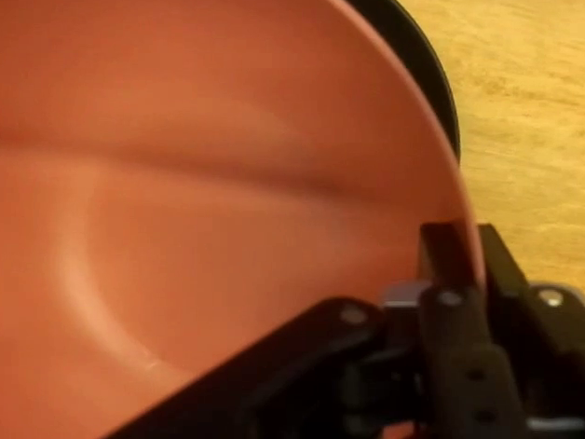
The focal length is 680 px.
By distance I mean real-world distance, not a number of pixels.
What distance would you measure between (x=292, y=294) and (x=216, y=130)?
57 millimetres

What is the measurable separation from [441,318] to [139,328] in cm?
13.8

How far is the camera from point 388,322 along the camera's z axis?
128 millimetres

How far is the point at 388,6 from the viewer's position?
0.288 m

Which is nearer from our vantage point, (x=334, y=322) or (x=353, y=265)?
(x=334, y=322)

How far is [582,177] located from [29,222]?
0.269 metres

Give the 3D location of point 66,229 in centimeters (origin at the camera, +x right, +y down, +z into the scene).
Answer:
(-7.3, 0.3, 22.6)

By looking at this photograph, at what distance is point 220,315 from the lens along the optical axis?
0.229 metres

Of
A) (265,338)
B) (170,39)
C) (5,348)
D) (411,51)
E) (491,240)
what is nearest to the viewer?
(265,338)

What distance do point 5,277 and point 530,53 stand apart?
0.261 meters

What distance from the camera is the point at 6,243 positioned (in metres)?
0.217

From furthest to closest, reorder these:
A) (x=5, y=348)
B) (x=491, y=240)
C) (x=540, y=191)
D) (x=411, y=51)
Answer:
(x=540, y=191) > (x=411, y=51) > (x=5, y=348) > (x=491, y=240)

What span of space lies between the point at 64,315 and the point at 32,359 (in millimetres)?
17

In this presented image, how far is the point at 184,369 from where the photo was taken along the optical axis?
0.763ft

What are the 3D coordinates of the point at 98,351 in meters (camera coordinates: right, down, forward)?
(-0.063, 0.043, 0.229)

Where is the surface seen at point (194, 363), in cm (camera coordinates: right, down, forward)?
(-3.2, 4.8, 23.2)

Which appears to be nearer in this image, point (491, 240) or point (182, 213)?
point (491, 240)

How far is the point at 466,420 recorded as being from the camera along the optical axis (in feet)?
0.285

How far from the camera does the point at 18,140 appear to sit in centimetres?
21.1

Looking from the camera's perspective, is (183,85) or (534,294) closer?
(534,294)

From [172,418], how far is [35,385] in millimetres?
137

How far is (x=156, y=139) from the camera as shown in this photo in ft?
0.713

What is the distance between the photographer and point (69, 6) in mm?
180
